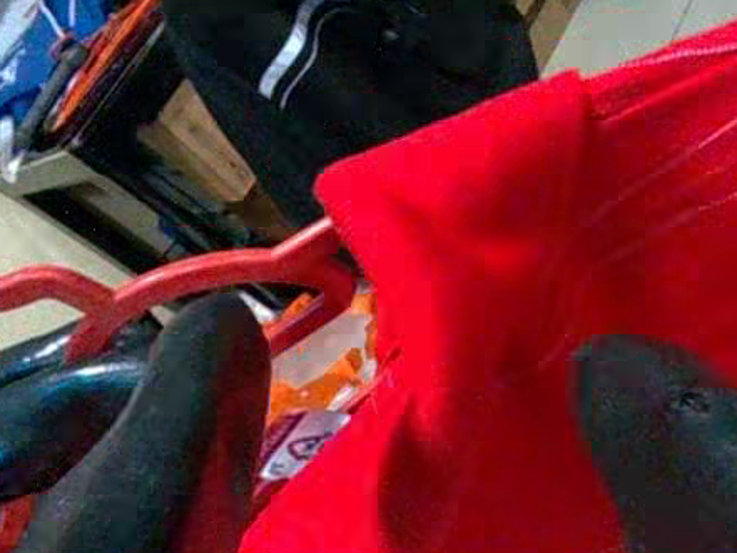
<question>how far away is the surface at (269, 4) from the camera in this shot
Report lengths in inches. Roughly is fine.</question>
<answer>~23 in</answer>
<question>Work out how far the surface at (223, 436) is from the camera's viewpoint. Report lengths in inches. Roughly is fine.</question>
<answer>~3 in</answer>
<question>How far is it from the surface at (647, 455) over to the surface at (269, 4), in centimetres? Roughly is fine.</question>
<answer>~57 cm</answer>
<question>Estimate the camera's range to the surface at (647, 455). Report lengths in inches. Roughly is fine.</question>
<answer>~3 in</answer>
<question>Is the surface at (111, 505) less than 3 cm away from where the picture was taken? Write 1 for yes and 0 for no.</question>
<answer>0</answer>
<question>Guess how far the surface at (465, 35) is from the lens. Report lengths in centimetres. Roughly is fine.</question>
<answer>~69 cm</answer>
